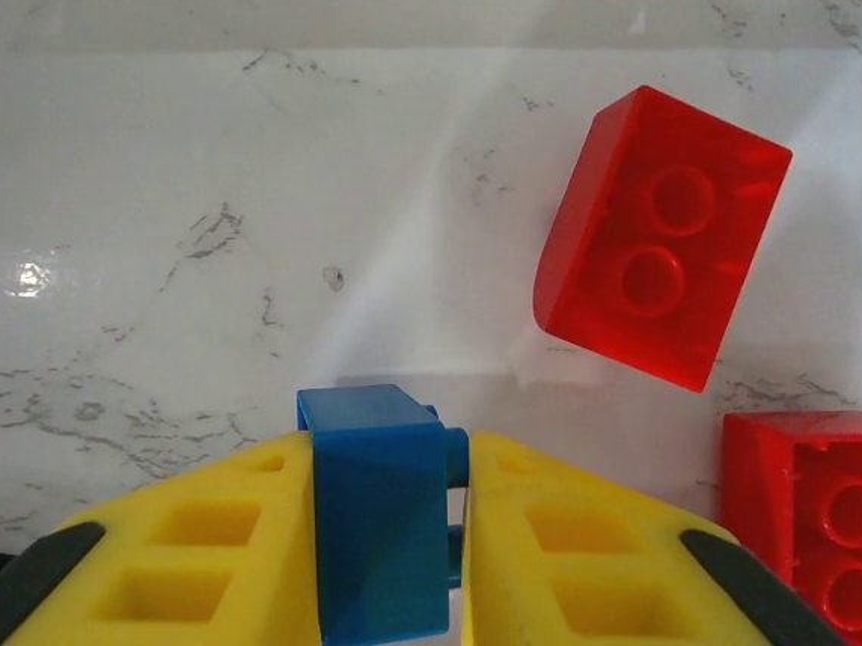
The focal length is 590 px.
- the red lego near [659, 232] distance from viewpoint: 0.108 meters
- the red lego near [659, 232] - width: 0.037 meters
- the small blue lego near [380, 527] distance from lens: 0.085 meters
